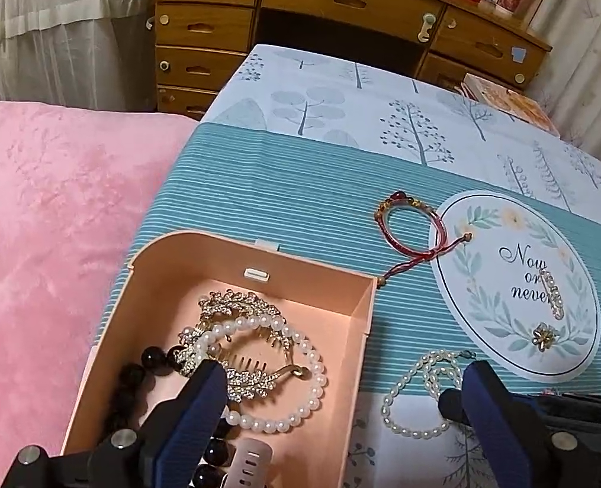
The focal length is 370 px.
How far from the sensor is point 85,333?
0.329 metres

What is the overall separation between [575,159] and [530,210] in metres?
0.244

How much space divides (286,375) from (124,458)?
146mm

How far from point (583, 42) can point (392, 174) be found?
911 millimetres

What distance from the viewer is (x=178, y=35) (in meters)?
0.963

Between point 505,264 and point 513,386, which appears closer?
point 513,386

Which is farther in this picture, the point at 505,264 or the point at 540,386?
the point at 505,264

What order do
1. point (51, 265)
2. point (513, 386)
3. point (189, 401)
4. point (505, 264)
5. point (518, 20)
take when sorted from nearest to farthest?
1. point (189, 401)
2. point (513, 386)
3. point (505, 264)
4. point (51, 265)
5. point (518, 20)

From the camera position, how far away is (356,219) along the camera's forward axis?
0.947ft

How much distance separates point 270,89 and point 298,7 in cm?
68.1

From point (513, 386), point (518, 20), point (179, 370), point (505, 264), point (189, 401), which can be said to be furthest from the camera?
point (518, 20)

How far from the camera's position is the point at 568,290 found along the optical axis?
0.281 m

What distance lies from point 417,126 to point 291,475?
0.376m

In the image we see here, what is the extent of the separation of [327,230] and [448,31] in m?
0.896

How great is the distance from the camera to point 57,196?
0.413 m

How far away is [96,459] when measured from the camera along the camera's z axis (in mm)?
63

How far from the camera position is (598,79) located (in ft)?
2.078

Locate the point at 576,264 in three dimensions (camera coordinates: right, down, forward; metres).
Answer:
(0.291, 0.017, 0.306)

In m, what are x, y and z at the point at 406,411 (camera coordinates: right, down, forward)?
(0.064, 0.103, 0.200)

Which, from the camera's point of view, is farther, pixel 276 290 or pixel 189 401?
pixel 276 290

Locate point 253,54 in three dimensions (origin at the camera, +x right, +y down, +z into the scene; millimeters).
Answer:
(-69, -259, 447)

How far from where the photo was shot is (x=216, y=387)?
10.6cm

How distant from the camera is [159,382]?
0.189 m
